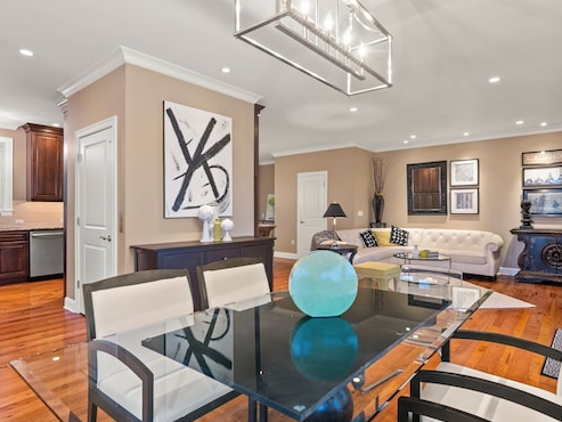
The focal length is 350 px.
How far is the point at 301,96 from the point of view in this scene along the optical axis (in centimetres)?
435

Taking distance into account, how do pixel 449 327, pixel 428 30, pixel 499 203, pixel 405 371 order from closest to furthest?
pixel 405 371
pixel 449 327
pixel 428 30
pixel 499 203

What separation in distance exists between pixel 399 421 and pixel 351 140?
251 inches

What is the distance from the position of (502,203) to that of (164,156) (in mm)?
5895

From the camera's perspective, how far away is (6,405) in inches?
86.1

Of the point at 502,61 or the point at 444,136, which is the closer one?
the point at 502,61

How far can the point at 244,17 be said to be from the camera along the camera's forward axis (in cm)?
254

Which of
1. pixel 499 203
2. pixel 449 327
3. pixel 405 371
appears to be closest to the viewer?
pixel 405 371

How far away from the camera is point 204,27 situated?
8.93 ft

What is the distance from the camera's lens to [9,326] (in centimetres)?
361

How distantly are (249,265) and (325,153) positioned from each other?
18.9 feet

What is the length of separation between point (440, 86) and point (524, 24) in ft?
4.37

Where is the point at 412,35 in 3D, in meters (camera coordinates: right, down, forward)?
(1.06, -1.41, 2.78)

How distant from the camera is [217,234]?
377 cm

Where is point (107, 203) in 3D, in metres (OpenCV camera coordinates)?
(-1.69, -0.08, 3.49)

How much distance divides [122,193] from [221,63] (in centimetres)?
154

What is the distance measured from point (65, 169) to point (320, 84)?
3193 mm

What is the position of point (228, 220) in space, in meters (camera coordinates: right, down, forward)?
(-0.54, 0.10, 3.70)

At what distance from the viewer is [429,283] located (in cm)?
267

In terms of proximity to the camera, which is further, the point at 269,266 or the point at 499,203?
the point at 499,203

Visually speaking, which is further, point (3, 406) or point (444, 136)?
point (444, 136)

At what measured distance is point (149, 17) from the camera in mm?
2574

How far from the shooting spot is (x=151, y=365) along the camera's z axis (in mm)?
1546
